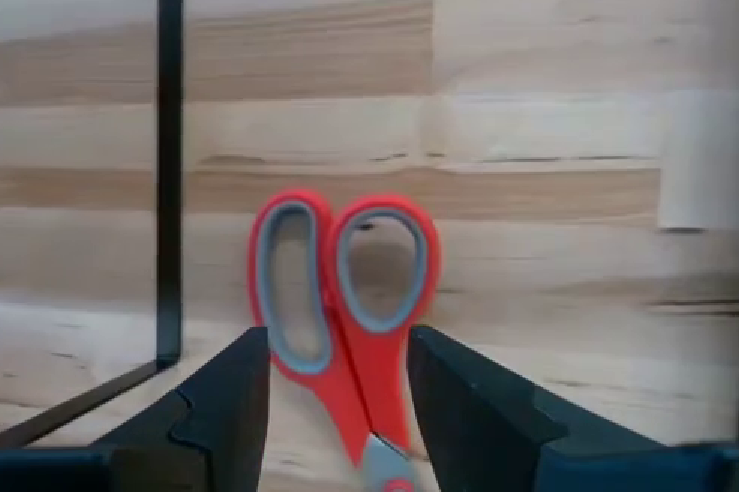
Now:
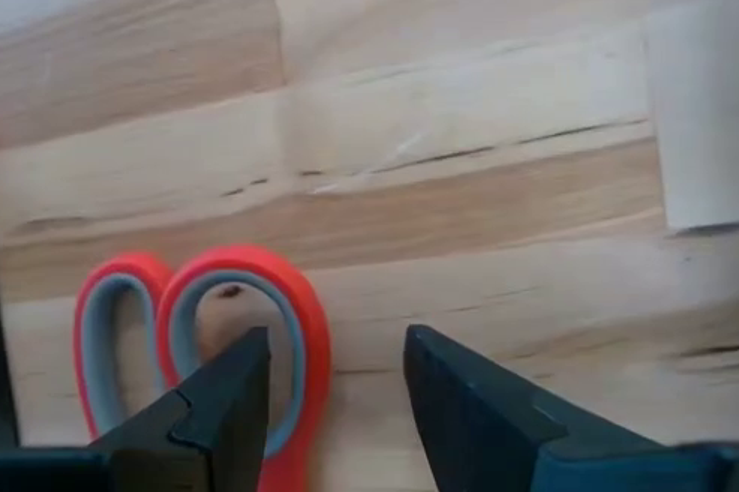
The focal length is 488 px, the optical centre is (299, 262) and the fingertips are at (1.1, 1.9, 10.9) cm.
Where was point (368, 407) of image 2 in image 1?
[452, 314]
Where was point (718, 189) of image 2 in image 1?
[692, 207]
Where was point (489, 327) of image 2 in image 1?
[535, 272]
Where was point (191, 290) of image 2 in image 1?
[348, 219]
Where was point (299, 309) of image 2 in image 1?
[428, 244]
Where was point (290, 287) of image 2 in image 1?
[418, 227]
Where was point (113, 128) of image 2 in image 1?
[295, 100]
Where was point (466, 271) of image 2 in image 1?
[528, 234]
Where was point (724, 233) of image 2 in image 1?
[690, 233]
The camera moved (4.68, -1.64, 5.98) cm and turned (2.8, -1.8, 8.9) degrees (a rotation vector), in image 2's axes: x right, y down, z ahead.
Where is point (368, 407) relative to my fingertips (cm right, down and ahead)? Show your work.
In image 1: (452, 314)
Lens distortion: small
With the camera's turn undone = (452, 314) rotated by (-2.8, 1.8, -8.9) degrees = (478, 313)
Parallax in x = 478 - 368 = 110 px
Pixels from centre = 478 - 299 = 179 px
Depth = (focal length · move right - pixels from centre · move ahead) / parallax = (488 · 4.68 - 179 · 5.98) / 110 = (2283.84 - 1070.42) / 110 = 1213.42 / 110 = 11.0 cm
Right of the camera = (x - centre x) · depth / focal length = (368 - 299) · 11.0 / 488 = 1.6 cm
Down from the camera = (y - centre y) · depth / focal length = (407 - 262) · 11.0 / 488 = 3.3 cm
Offset = (right, down, depth) - fingertips = (1.6, 3.3, 11.0) - (1.1, 1.9, 10.9) = (0.5, 1.4, 0.1) cm
Would closing now pinch that exact spot? maybe
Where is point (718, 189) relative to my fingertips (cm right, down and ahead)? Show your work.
In image 1: (692, 207)
Lens distortion: small, but there's too little parallax to triangulate reliably
Estimated depth ≈ 9.7 cm
Right of the camera = (x - centre x) · depth / focal length = (718 - 299) · 9.7 / 488 = 8.3 cm
Down from the camera = (y - centre y) · depth / focal length = (189 - 262) · 9.7 / 488 = -1.5 cm
Offset = (right, down, depth) - fingertips = (8.3, -1.5, 9.7) - (1.1, 1.9, 10.9) = (7.2, -3.4, -1.2) cm
Would closing now pinch that exact spot? no
